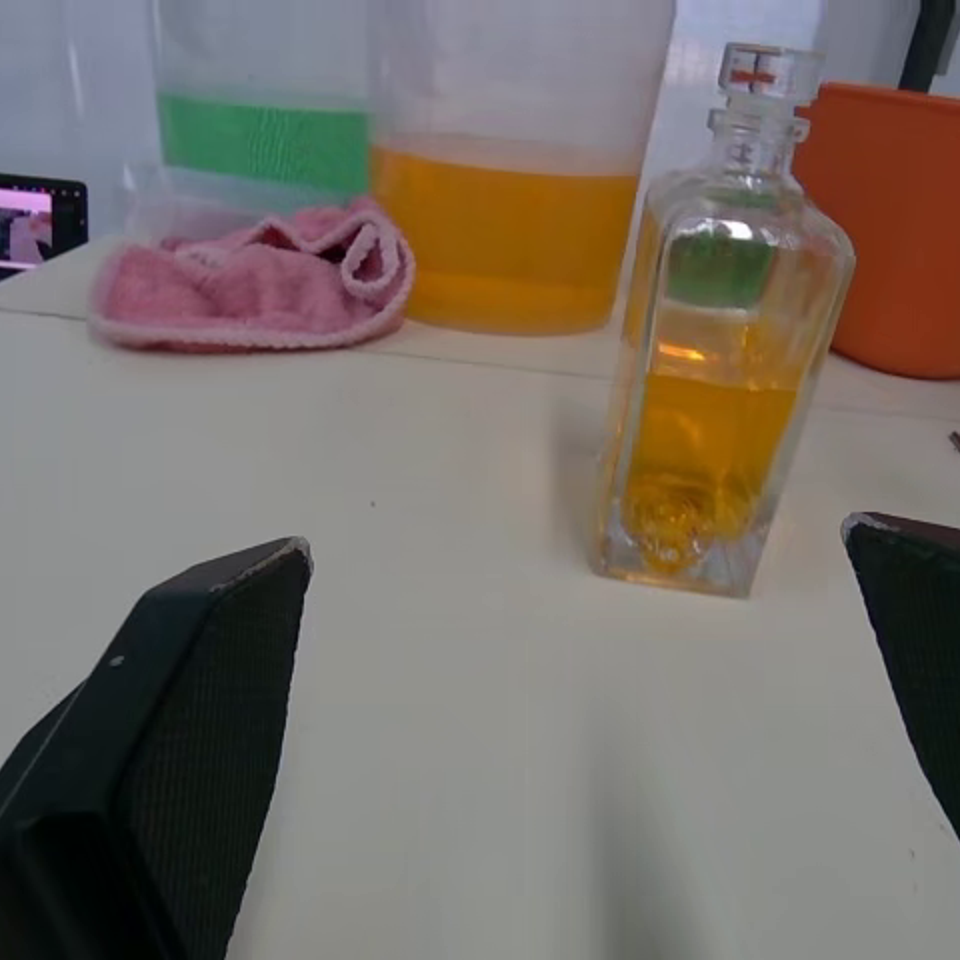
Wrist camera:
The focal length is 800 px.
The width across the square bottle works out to 2in.
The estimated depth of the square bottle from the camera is 9in.
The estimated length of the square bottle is 6in.
